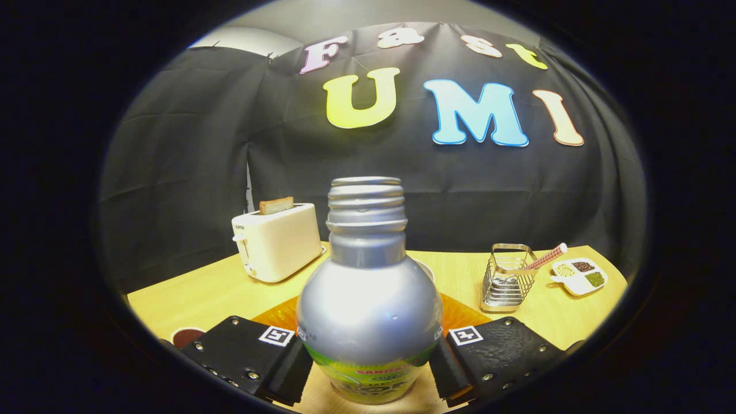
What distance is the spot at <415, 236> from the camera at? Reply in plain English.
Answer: Depth: 608 mm.
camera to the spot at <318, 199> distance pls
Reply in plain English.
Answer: Depth: 709 mm.
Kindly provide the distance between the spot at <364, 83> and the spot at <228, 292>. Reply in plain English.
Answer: Close to 873 mm.
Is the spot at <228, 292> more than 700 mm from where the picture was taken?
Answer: No.
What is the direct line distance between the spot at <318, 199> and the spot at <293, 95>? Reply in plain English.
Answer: I'd say 607 mm.
